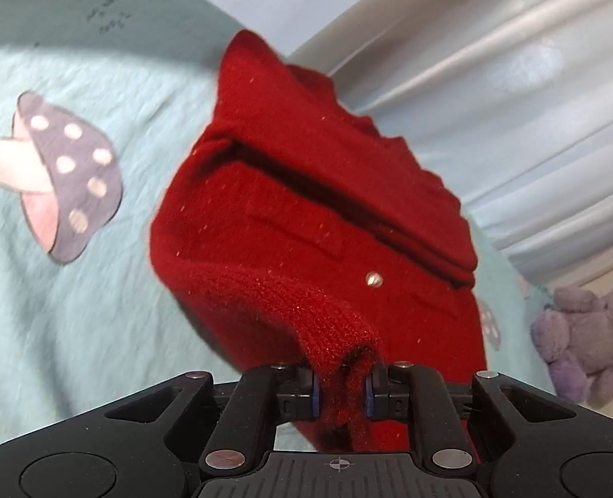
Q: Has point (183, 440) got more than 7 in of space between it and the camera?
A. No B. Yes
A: A
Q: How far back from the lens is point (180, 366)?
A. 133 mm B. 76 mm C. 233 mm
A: C
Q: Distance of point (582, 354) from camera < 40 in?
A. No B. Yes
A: B
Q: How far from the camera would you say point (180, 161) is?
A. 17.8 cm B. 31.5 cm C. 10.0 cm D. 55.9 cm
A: B
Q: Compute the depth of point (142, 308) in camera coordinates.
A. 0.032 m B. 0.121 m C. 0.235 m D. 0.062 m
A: C
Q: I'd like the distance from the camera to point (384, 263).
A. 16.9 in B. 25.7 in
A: A
